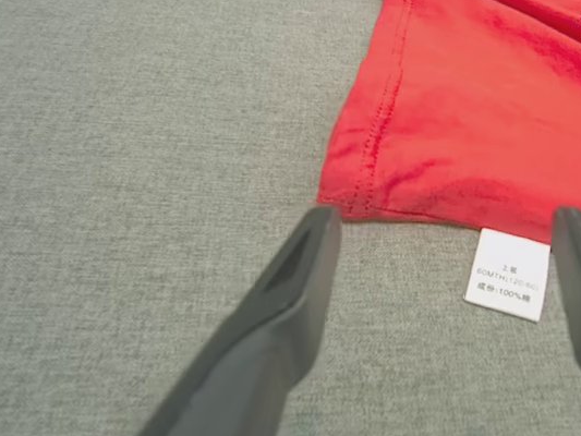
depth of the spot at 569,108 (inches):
9
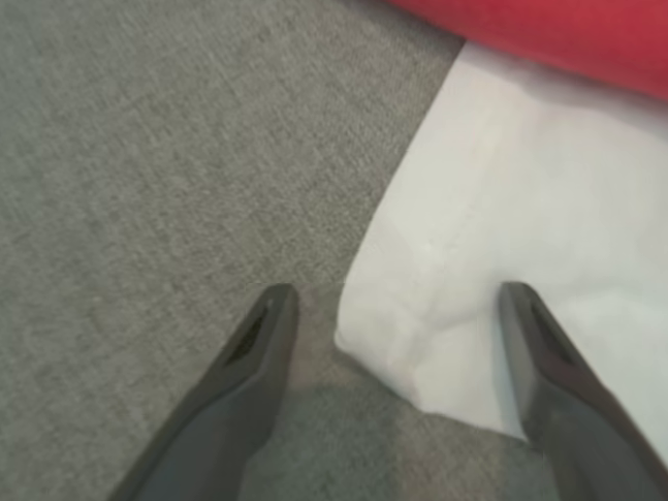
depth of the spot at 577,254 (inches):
4
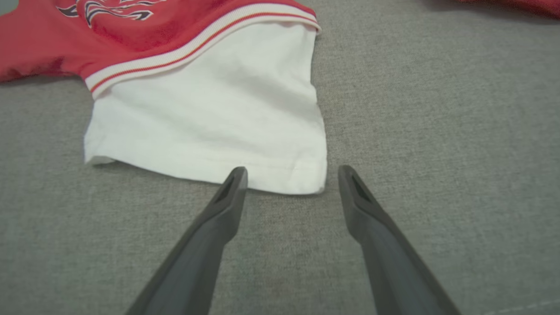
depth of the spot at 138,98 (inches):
5
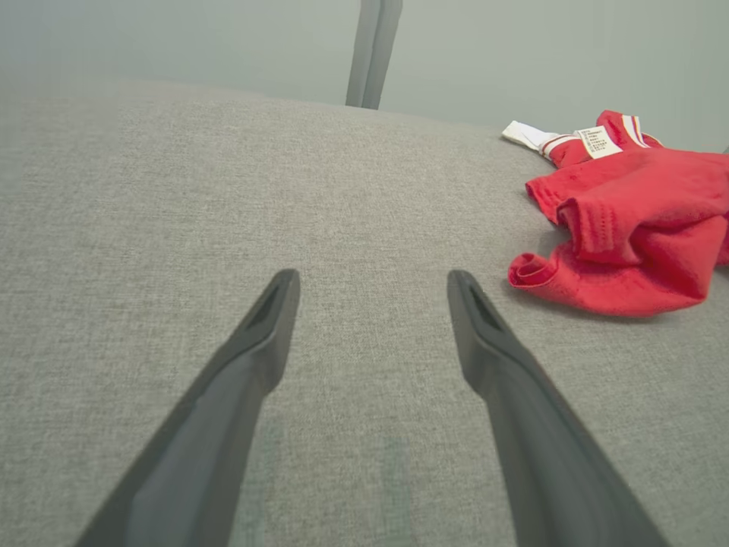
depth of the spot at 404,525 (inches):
5
